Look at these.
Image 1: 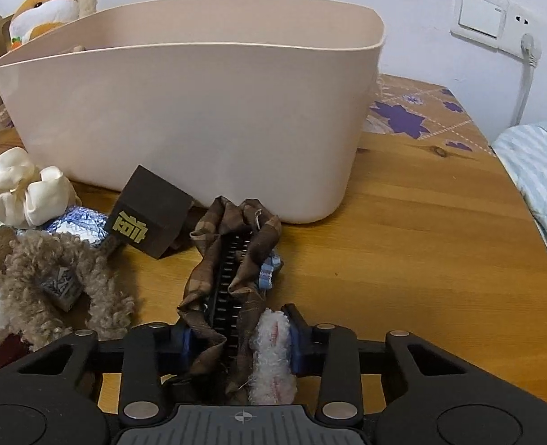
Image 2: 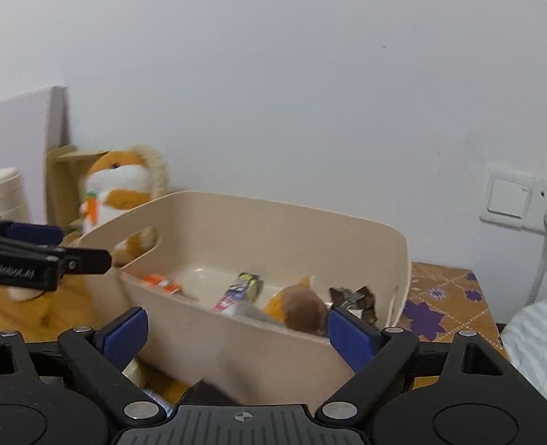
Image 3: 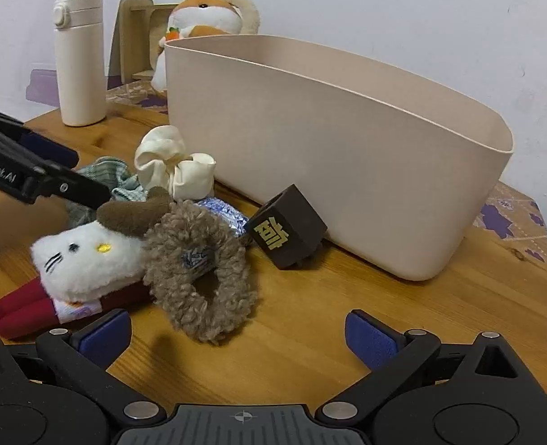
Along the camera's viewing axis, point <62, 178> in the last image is 18 cm out.
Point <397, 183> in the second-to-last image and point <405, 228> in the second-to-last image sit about 8 cm from each other.
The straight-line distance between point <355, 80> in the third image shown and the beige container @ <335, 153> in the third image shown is 21 cm.
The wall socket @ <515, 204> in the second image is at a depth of 44 cm.
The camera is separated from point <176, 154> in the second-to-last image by 57 cm.
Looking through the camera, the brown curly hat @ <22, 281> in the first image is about 12 cm away.
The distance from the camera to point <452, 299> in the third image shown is 23 cm.
